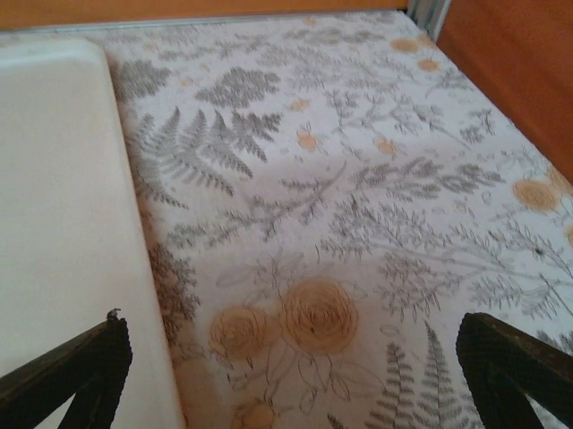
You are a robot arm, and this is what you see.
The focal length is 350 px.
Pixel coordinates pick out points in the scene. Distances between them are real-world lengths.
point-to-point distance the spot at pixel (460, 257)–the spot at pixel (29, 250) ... 9.4 inches
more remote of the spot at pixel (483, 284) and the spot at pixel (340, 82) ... the spot at pixel (340, 82)
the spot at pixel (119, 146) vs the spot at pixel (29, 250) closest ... the spot at pixel (29, 250)
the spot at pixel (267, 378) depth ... 6.1 inches
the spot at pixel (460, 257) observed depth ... 7.9 inches
